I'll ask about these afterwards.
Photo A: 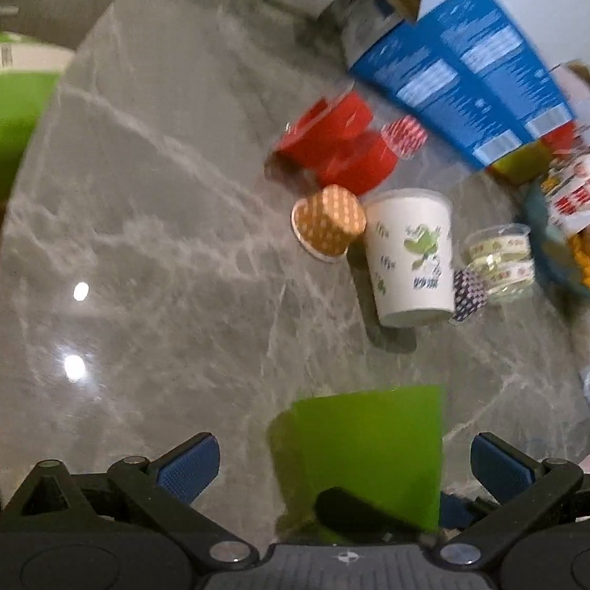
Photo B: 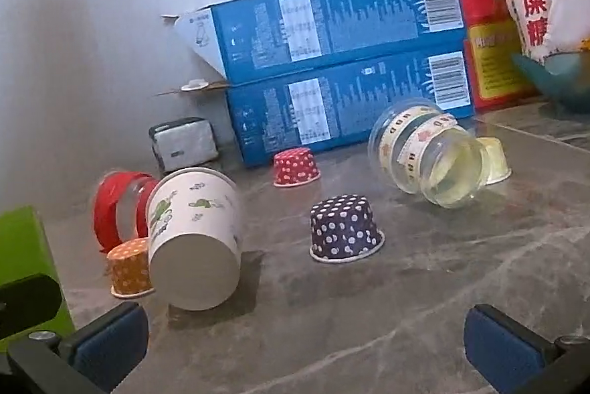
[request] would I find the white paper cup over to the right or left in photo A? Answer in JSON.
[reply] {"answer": "right"}
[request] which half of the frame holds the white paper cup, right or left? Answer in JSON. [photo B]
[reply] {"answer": "left"}
